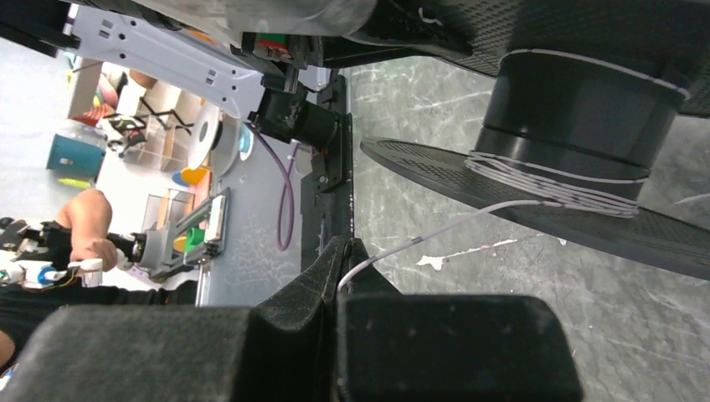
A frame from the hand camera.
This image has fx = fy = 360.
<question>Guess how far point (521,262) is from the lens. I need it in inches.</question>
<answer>12.5 in.</answer>
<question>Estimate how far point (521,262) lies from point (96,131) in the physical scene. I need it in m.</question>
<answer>2.870 m.</answer>
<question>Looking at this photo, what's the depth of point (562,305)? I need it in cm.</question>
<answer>28.3 cm.</answer>
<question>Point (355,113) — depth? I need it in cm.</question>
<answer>56.1 cm.</answer>
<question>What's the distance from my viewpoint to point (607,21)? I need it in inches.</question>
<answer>4.9 in.</answer>
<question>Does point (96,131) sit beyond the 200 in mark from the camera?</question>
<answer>No.</answer>
